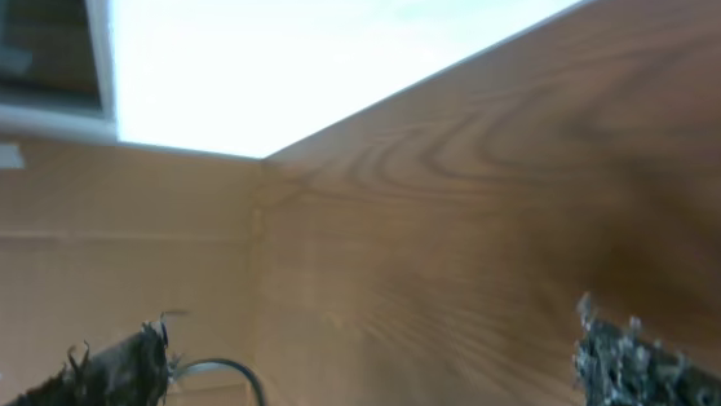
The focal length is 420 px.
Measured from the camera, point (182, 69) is 55.6 cm away.
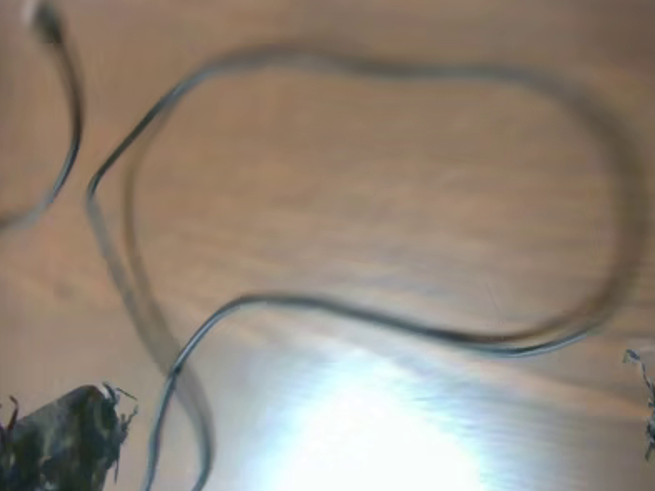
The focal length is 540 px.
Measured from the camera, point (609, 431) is 28.7 cm away.
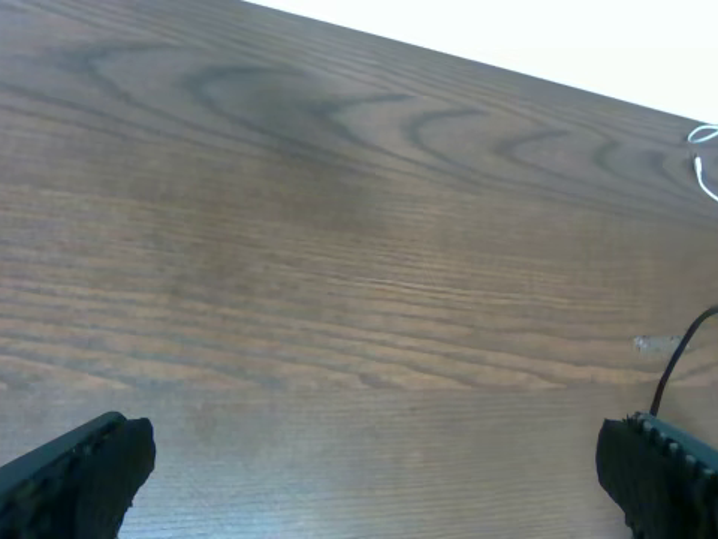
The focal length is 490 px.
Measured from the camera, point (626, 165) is 56.6 cm away.
